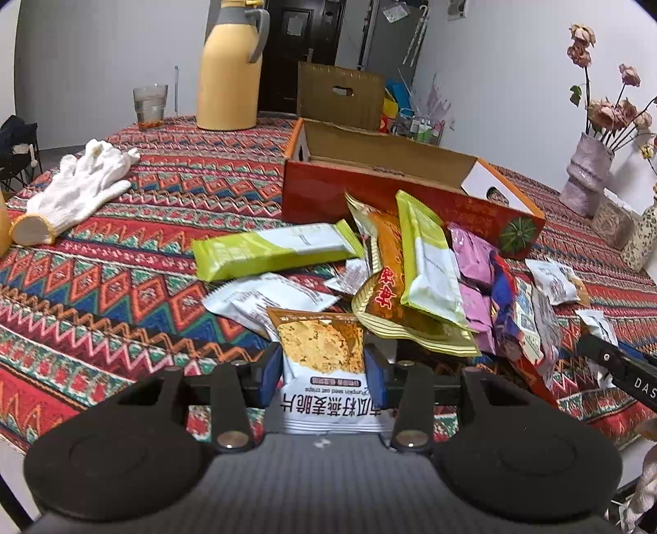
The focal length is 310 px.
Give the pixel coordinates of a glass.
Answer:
(150, 100)

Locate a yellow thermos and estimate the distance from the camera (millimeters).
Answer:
[230,74], 514 millimeters

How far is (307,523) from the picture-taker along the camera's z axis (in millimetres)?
37

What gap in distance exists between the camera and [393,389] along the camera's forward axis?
98 millimetres

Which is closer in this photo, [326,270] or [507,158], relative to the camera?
[326,270]

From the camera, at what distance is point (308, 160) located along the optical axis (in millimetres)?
471

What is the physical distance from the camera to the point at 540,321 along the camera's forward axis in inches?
7.99

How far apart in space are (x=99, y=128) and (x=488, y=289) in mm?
3543

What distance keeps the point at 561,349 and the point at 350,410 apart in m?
0.25

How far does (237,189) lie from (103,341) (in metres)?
0.25

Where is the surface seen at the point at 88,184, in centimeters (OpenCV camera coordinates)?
(-31.5, -12.1, 30.9)

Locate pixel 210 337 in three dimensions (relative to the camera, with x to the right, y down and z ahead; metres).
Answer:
(-0.076, 0.042, 0.194)

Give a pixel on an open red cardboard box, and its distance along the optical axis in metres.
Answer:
(328,192), 0.296 metres

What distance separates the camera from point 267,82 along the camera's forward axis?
13.226 feet

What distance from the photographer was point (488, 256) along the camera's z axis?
0.29 m

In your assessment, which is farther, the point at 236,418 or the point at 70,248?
the point at 70,248

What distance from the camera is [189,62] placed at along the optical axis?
2.05 m

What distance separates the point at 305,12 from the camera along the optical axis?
332.8cm

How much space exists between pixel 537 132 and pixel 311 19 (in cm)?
416.7

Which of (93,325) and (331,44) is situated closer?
(93,325)
